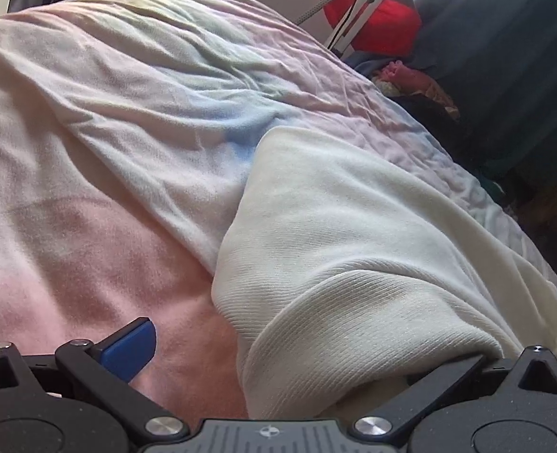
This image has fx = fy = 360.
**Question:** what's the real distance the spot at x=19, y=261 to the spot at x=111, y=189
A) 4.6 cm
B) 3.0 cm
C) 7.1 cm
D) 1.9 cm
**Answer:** C

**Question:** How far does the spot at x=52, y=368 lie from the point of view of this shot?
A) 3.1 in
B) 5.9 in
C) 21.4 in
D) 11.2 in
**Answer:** A

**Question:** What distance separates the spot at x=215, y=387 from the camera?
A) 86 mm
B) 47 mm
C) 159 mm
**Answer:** C

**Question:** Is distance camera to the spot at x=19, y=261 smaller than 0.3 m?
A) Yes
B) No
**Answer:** A

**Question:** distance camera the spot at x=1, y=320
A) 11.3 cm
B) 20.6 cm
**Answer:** A

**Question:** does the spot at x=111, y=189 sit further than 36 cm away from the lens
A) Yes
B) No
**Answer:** B

